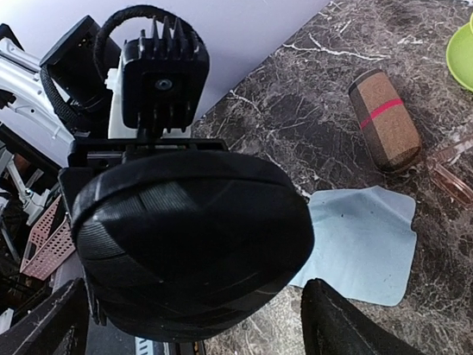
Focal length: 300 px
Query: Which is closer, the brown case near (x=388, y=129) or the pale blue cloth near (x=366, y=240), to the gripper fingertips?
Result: The pale blue cloth
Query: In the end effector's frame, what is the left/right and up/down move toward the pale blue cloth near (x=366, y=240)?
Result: Right 171 mm / down 104 mm
